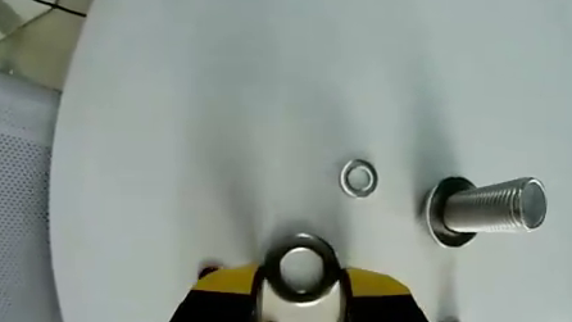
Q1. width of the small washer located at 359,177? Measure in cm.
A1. 1.8

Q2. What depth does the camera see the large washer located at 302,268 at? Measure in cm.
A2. 12.4

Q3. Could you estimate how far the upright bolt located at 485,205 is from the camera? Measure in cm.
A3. 8.0

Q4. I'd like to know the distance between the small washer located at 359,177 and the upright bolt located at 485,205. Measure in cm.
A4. 6.6

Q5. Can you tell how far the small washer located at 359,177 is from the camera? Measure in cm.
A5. 13.4

